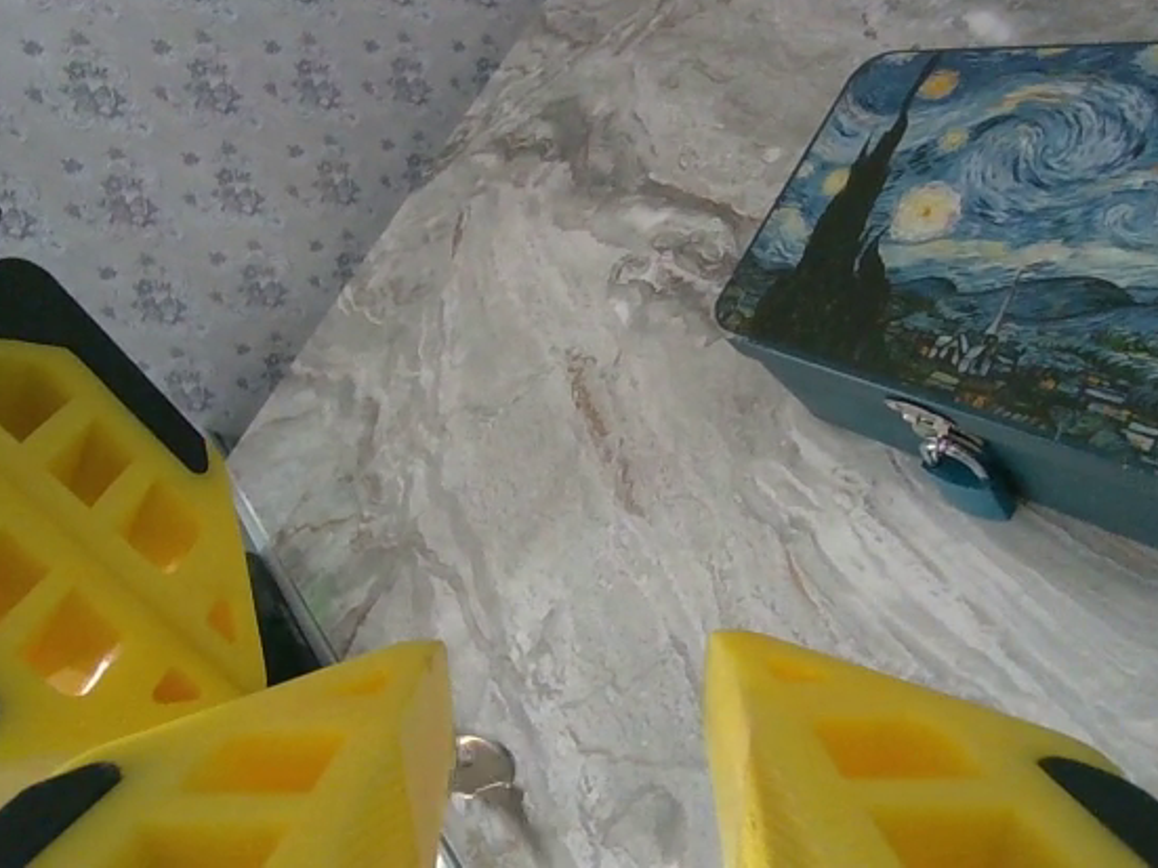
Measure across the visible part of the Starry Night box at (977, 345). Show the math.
Actual span ~ 15.8 cm
Endpoints: (977, 51), (977, 513)
Span in the image = 513 - 51 = 462 px
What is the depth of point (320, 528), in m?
0.55
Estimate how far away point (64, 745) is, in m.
0.09
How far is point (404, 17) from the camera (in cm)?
73.1
